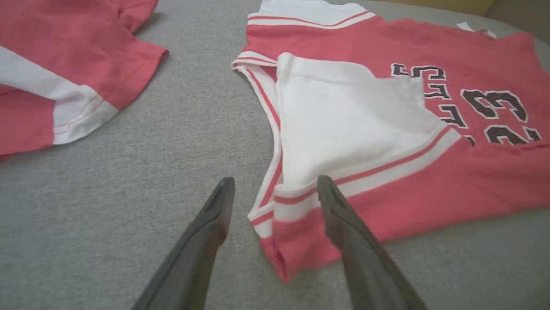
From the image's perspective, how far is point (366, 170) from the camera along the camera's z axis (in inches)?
5.36

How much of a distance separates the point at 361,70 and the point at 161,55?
0.572ft

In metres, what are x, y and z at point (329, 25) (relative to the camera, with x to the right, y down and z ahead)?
(0.061, -0.158, 0.234)

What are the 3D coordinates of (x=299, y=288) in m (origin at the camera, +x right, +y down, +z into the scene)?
(0.013, 0.068, 0.114)

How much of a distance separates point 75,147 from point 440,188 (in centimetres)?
24.6

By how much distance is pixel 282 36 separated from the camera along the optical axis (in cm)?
21.3

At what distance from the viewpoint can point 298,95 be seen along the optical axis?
0.535 ft

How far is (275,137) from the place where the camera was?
14.9 centimetres

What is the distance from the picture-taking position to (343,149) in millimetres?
135

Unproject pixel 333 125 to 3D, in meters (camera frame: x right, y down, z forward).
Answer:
(0.041, -0.028, 0.149)

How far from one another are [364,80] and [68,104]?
22.1 cm

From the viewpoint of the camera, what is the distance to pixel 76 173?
12.4 centimetres

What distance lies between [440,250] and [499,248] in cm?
5.4

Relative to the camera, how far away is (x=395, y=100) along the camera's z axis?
0.548ft

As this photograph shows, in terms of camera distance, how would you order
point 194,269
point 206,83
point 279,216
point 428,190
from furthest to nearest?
point 206,83, point 428,190, point 279,216, point 194,269

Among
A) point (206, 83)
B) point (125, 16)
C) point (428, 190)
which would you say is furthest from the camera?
point (125, 16)

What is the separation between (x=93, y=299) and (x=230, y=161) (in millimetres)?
100

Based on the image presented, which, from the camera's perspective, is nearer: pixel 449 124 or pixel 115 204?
pixel 115 204

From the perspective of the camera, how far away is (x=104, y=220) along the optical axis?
4.49 inches

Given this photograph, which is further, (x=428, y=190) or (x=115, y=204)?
(x=428, y=190)

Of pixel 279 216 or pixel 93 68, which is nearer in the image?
pixel 279 216

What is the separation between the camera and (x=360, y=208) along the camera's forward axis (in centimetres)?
13.0

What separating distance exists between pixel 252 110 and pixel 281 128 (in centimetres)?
3.1
